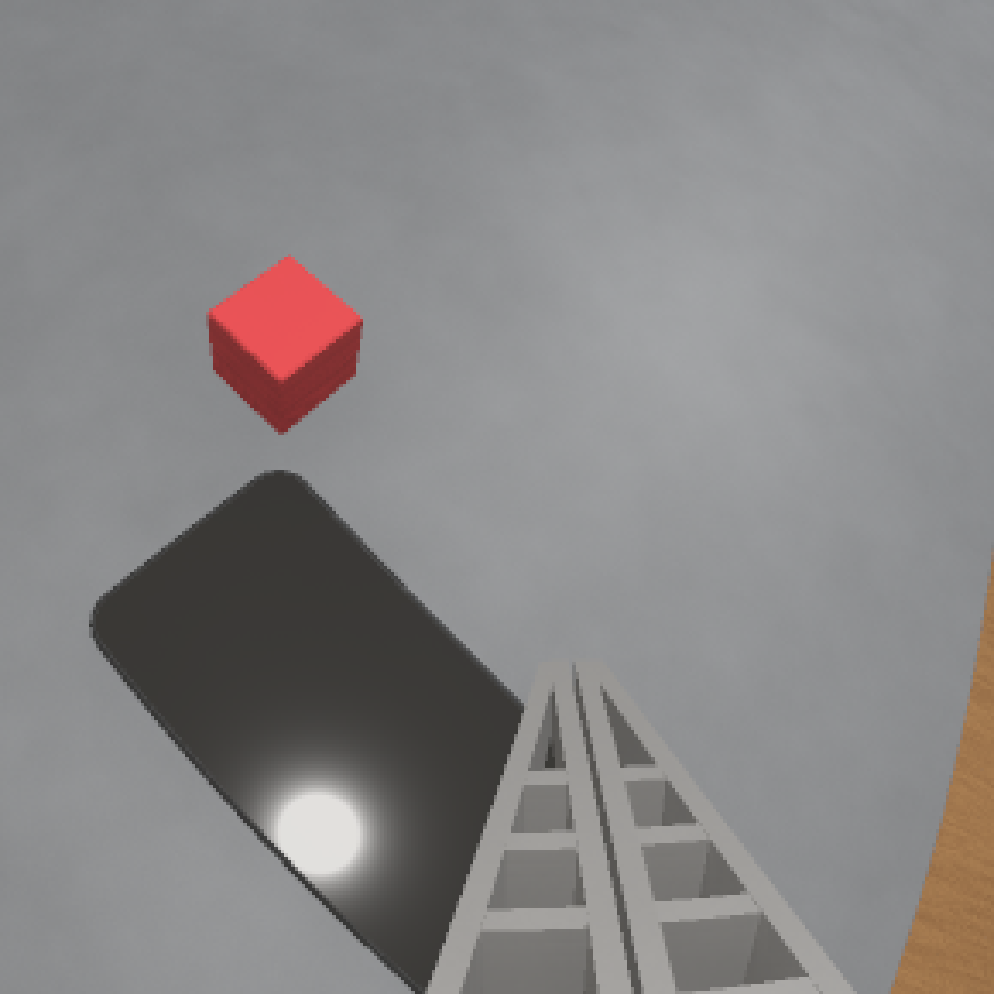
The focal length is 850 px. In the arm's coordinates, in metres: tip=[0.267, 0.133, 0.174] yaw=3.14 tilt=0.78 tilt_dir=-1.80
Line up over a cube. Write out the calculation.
Cube: pixel (286, 344)
Spot straight below the gripper: (437, 772)
Gap right in the picture ≈ -0.047 m
Gap up in the picture ≈ 0.112 m
Picture right, in the arm's axes = (cos(yaw), sin(yaw)) = (cos(3.14), sin(3.14)) = (-1.000, 0.002)
Picture up, in the arm's axes = (-sin(yaw), cos(yaw)) = (-0.002, -1.000)
Move = gap right · picture right + gap up · picture up = -0.047 · (-1.000, 0.002) + 0.112 · (-0.002, -1.000) = (0.047, -0.112) m
New position = tip + move = (0.267, 0.133) + (0.047, -0.112) = (0.314, 0.021) m
Length of the move = √(0.047² + (-0.112)²) = 0.121 m
Already lined up (within 0.02 m)? 0.121 ≥ 0.02, so no
